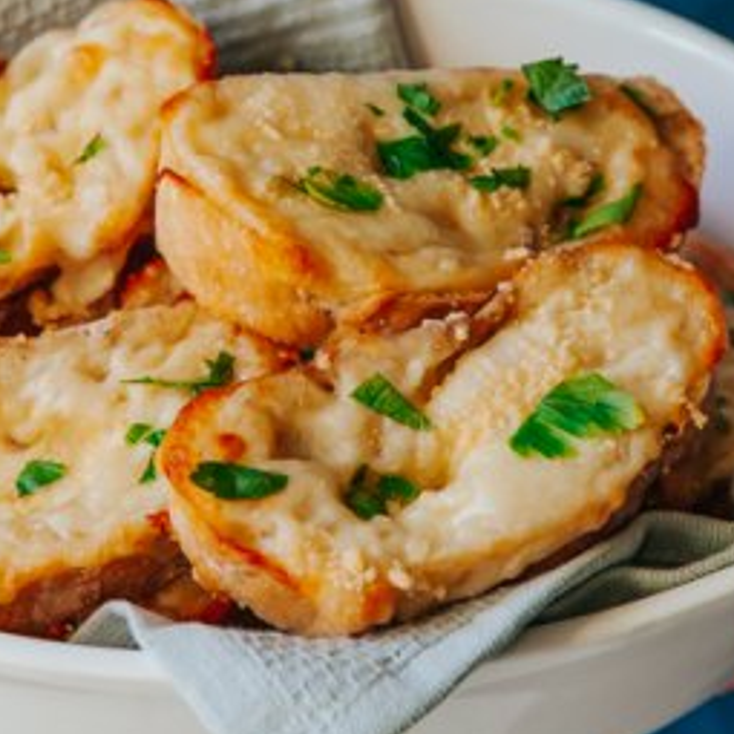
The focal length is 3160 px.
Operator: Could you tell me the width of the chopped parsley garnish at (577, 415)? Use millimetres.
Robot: around 14 mm
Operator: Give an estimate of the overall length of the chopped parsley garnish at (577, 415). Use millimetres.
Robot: around 25 mm
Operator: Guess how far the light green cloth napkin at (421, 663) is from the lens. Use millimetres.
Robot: around 568 mm
